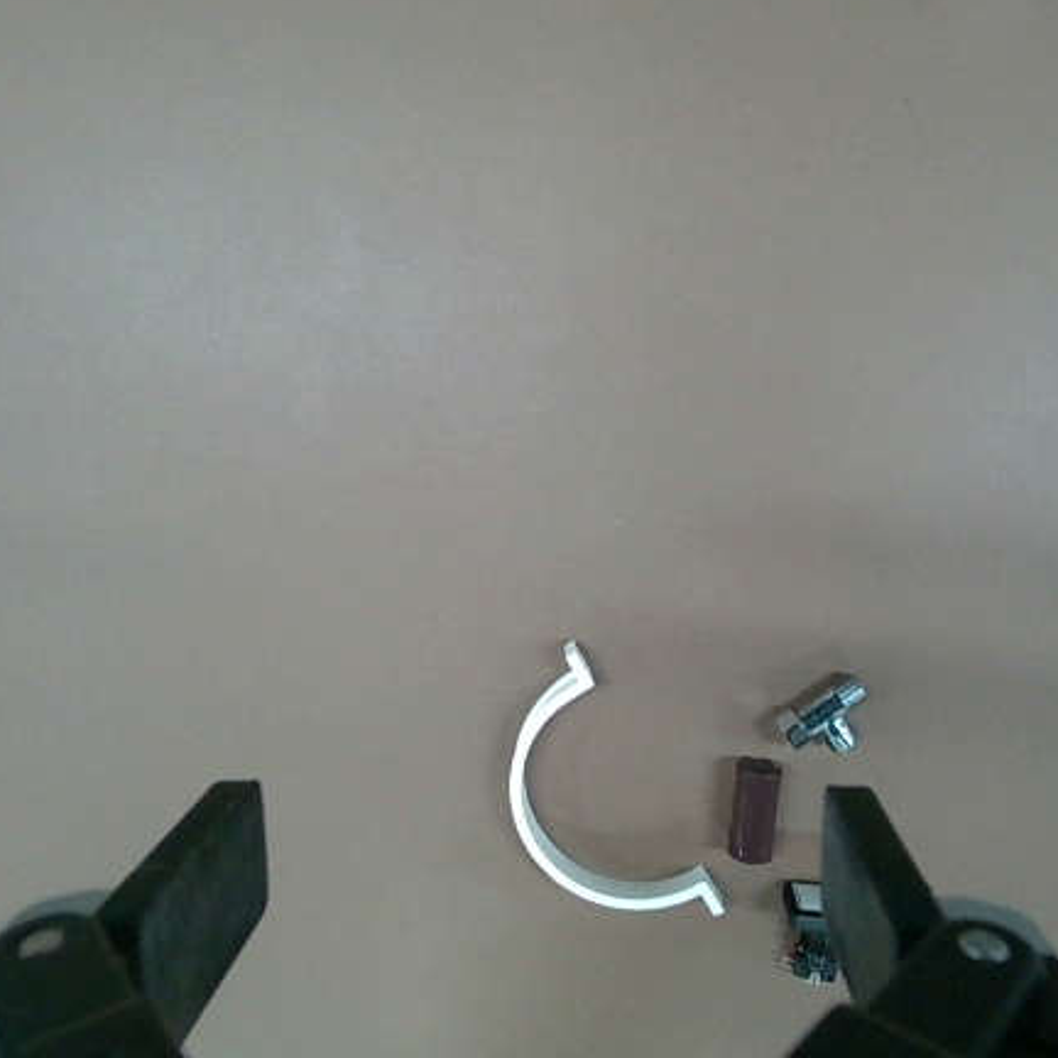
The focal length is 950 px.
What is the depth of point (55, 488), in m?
0.61
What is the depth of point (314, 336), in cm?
59.9
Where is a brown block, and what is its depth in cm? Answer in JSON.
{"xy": [755, 809], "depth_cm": 60.7}
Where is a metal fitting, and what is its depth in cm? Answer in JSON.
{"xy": [821, 718], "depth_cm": 60.4}
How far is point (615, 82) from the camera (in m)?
0.59
